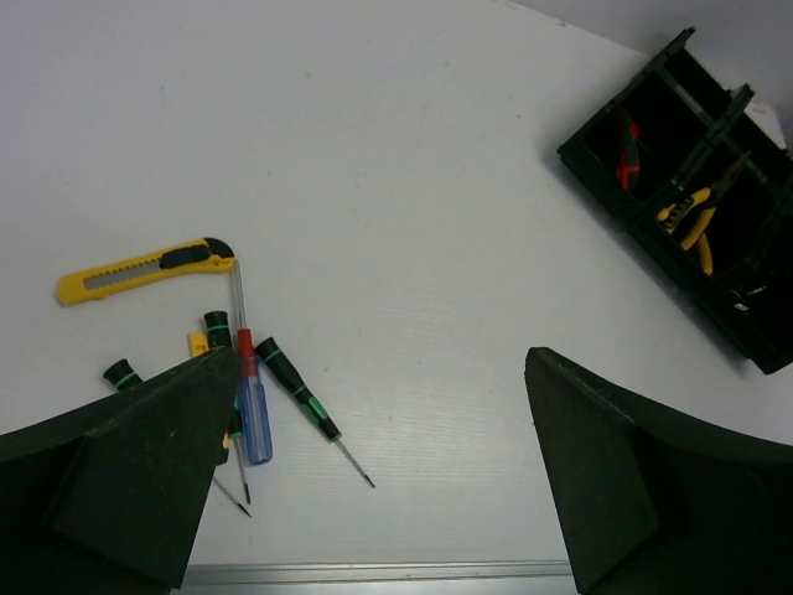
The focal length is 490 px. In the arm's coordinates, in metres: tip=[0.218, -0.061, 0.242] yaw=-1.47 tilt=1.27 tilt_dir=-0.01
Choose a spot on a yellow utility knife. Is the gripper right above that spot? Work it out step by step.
Yellow utility knife: pixel (205, 254)
Where the gripper would land: (283, 437)
Offset right in the picture: about -0.075 m
Offset up in the picture: about 0.137 m
Picture right, in the arm's axes = (cos(yaw), sin(yaw)) = (cos(-1.47), sin(-1.47)) = (0.101, -0.995)
Picture up, in the arm's axes = (-sin(yaw), cos(yaw)) = (0.995, 0.101)
Move = offset right * picture right + offset up * picture up = -0.075 * (0.101, -0.995) + 0.137 * (0.995, 0.101) = (0.129, 0.088) m
New position = tip + move = (0.218, -0.061) + (0.129, 0.088) = (0.347, 0.027) m
Length of the move = sqrt(0.129^2 + 0.088^2) = 0.156 m
Lined up (within 0.02 m)? 0.156 >= 0.02, so no
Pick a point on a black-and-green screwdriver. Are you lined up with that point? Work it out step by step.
Black-and-green screwdriver: pixel (274, 358)
Where the gripper would land: (283, 437)
Offset right in the picture: about -0.013 m
Offset up in the picture: about 0.058 m
Picture right, in the arm's axes = (cos(yaw), sin(yaw)) = (cos(-1.47), sin(-1.47)) = (0.101, -0.995)
Picture up, in the arm's axes = (-sin(yaw), cos(yaw)) = (0.995, 0.101)
Move = offset right * picture right + offset up * picture up = -0.013 * (0.101, -0.995) + 0.058 * (0.995, 0.101) = (0.056, 0.019) m
New position = tip + move = (0.218, -0.061) + (0.056, 0.019) = (0.274, -0.042) m
Length of the move = sqrt(0.056^2 + 0.019^2) = 0.059 m
Lined up (within 0.02 m)? 0.059 >= 0.02, so no
